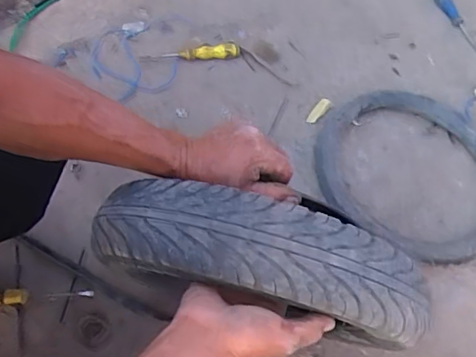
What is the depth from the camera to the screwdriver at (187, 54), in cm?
102.0
